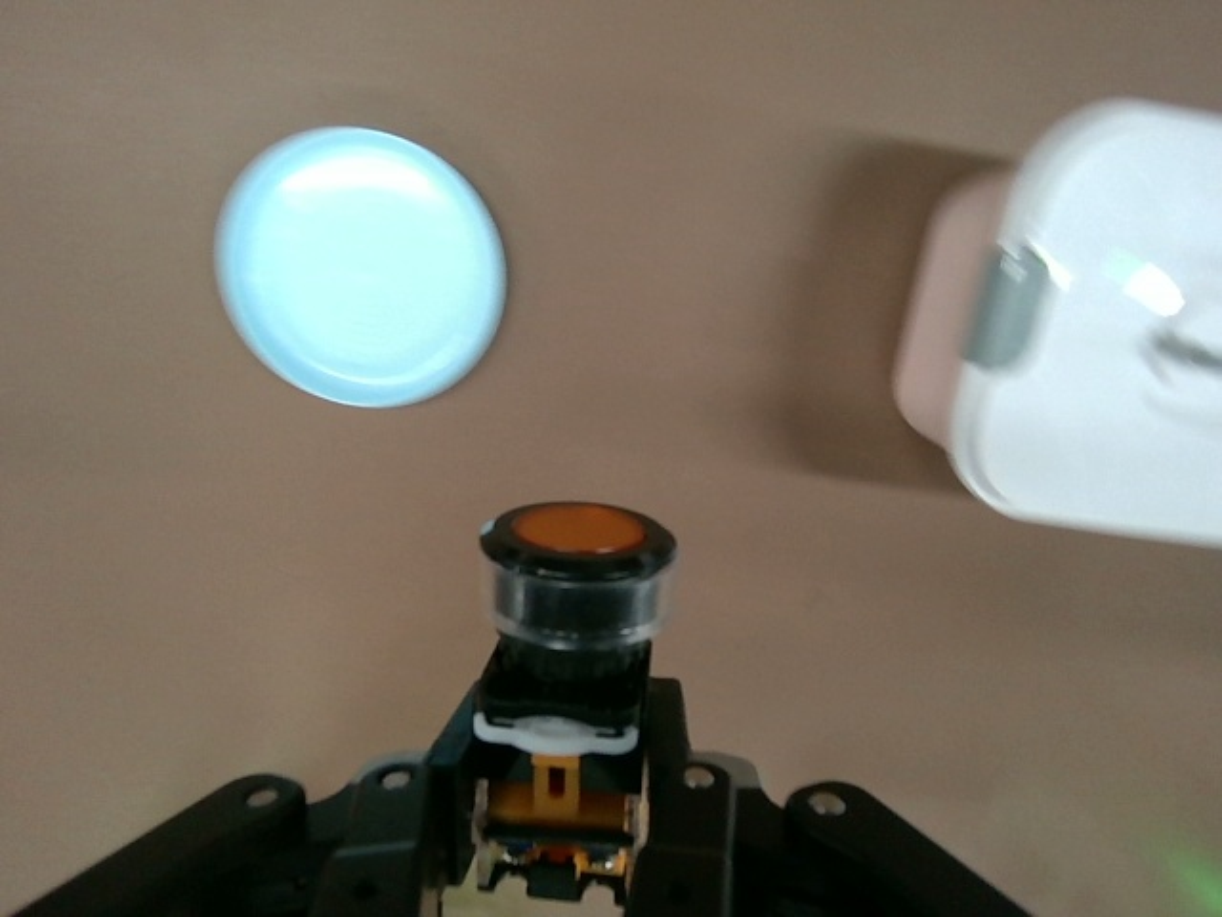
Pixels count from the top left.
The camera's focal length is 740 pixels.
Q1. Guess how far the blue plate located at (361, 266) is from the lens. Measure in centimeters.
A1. 51.9 cm

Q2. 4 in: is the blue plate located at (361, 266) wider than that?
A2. Yes

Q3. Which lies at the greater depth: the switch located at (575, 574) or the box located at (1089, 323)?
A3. The box

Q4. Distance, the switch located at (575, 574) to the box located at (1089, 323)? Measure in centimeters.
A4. 42.9 cm

